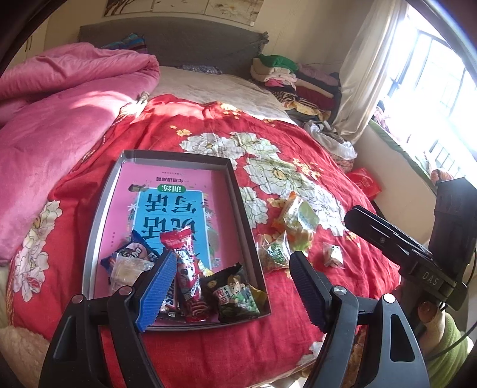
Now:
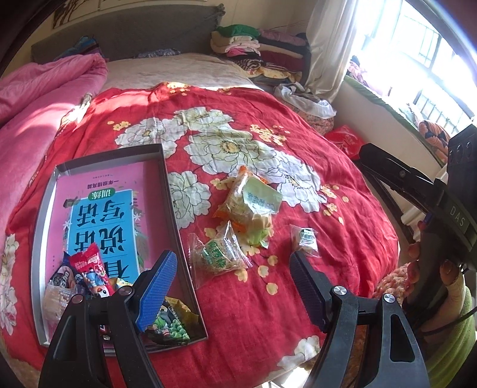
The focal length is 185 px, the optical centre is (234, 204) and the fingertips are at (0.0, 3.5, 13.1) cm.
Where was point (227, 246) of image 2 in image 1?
[284, 249]
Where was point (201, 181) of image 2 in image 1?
[259, 197]
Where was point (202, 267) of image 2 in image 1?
[264, 263]
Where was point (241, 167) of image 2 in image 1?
[292, 193]
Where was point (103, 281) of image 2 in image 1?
[192, 259]
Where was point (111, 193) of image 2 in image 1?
[182, 190]
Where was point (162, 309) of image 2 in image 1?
[242, 287]
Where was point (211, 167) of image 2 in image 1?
[266, 188]
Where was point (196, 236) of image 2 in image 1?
[263, 237]
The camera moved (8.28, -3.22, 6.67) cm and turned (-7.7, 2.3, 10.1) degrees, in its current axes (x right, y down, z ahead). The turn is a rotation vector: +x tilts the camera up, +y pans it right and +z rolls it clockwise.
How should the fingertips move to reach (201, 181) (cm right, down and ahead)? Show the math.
Match in image 1: (259, 197)
Lens distortion: small
Without the rotation = (259, 197) rotated by (7.7, -2.3, -10.1) degrees = (248, 168)
Parallax in x = 248 - 201 = 47 px
Pixels from centre = 248 - 234 = 14 px
Depth = (focal length * move right - pixels from centre * move ahead) / parallax = (185 * 8.28 - 14 * 6.67) / 47 = (1531.8 - 93.38) / 47 = 1438.42 / 47 = 30.6 cm
Right of the camera ~ -5.7 cm
Down from the camera ~ -4.0 cm
Offset = (right, down, depth) - fingertips = (-5.7, -4.0, 30.6) - (0.0, 3.5, 13.1) = (-5.7, -7.5, 17.5) cm
Between the fingers? no
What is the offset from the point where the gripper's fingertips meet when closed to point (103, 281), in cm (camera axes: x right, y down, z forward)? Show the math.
Match in image 1: (192, 259)
Lens distortion: too large to triangulate
Depth ~ 13.6 cm
Right of the camera ~ -12.9 cm
Down from the camera ~ 7.5 cm
Offset = (right, down, depth) - fingertips = (-12.9, 7.5, 13.6) - (0.0, 3.5, 13.1) = (-12.9, 4.0, 0.5) cm
Between the fingers? no
